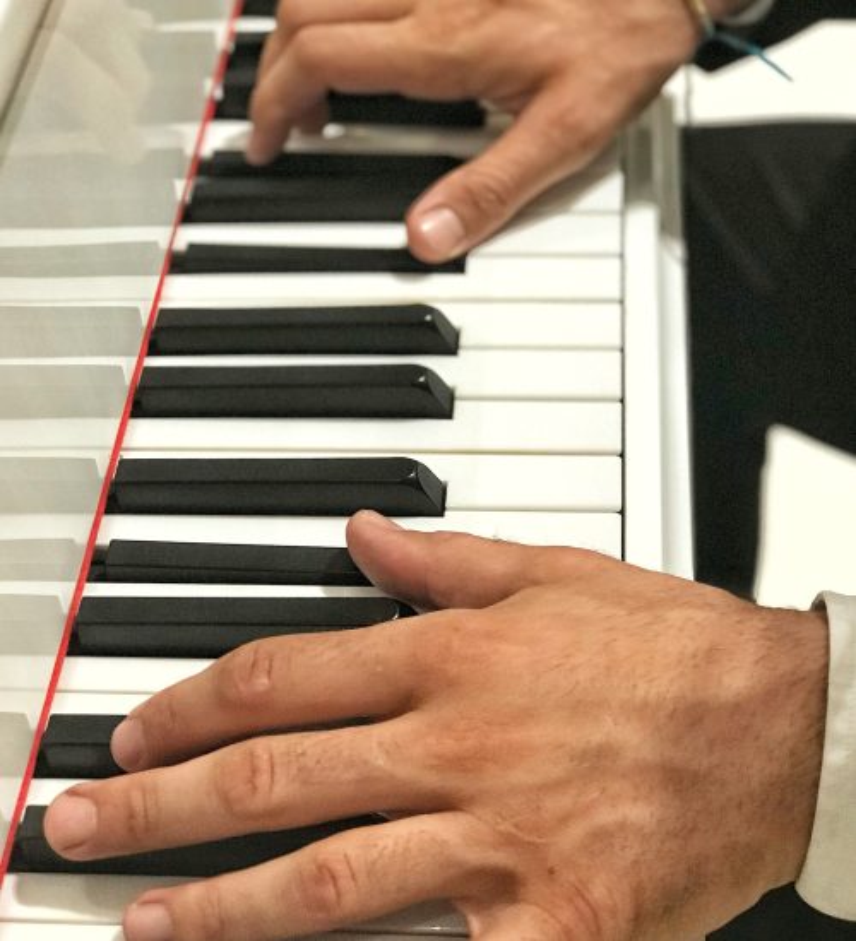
Input: In person, which is bigger, the black piano key at [172, 858] or the white piano key at [334, 527]?
Output: Looks like the white piano key.
Input: depth of the black piano key at [172, 858]
Roughly is fine.
Output: It's roughly 622 millimeters from the lens.
Input: i need the depth for the white piano key at [334, 527]
Roughly is fine.
Output: Estimated at 688 millimeters.
